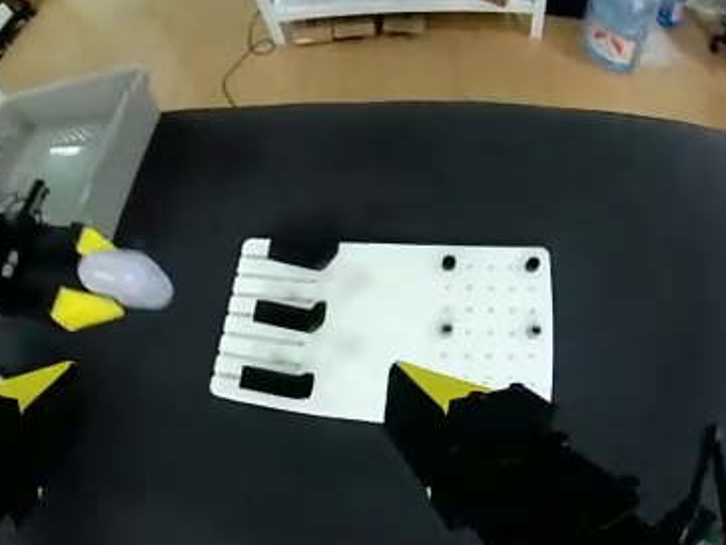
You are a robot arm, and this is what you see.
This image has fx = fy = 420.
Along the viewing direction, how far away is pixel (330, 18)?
Approximately 1568 millimetres.

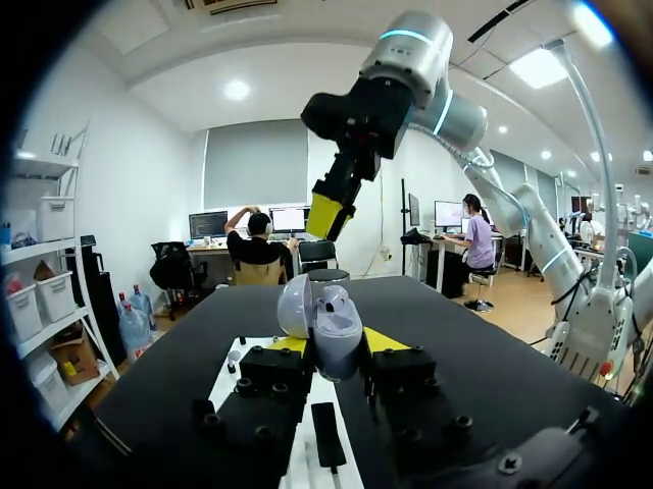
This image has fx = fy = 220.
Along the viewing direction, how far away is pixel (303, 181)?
Approximately 2755 millimetres.

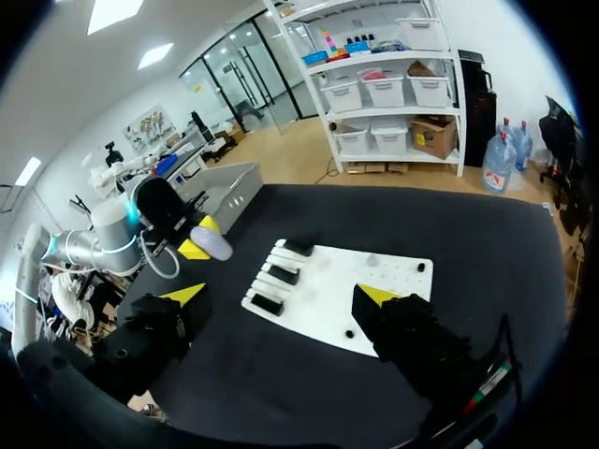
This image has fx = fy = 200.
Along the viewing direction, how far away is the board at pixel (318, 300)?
Approximately 283 millimetres.

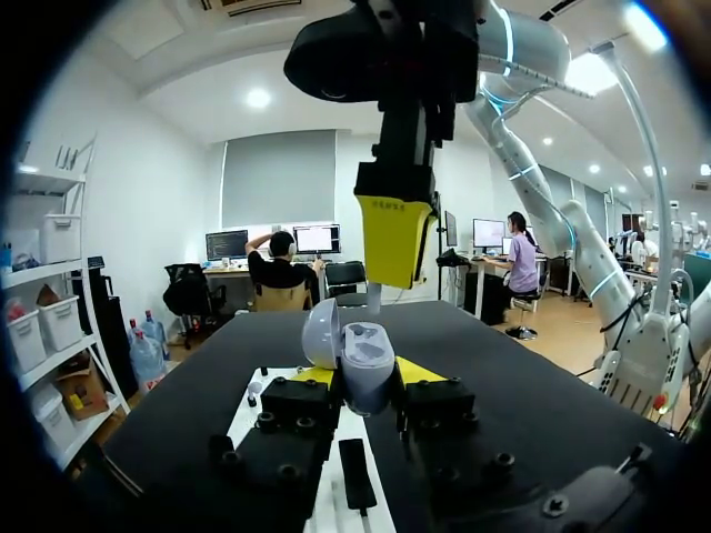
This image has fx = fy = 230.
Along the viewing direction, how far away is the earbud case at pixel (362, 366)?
Approximately 97 millimetres.

